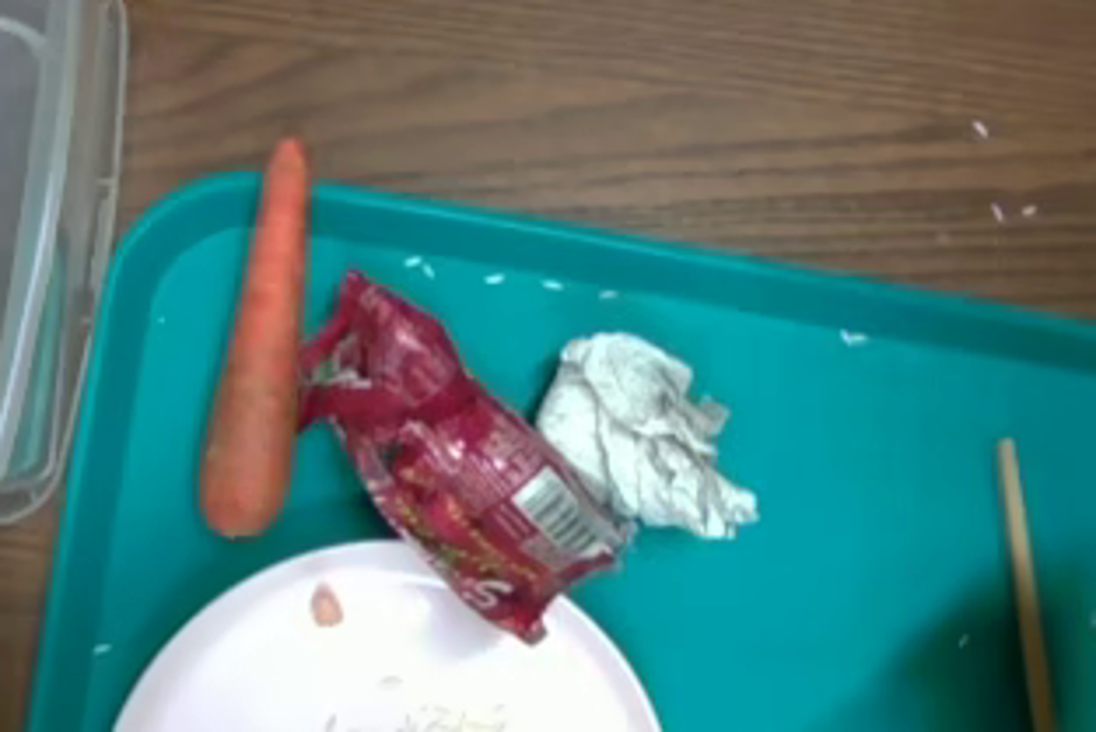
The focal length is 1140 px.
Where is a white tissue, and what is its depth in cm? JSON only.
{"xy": [628, 429], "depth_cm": 36.4}
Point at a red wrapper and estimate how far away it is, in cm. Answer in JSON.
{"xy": [481, 495], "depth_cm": 37.3}
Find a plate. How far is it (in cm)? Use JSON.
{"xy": [278, 695], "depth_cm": 37.6}
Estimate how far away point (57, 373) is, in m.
0.36
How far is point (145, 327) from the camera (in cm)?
37.7
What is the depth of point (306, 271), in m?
0.39
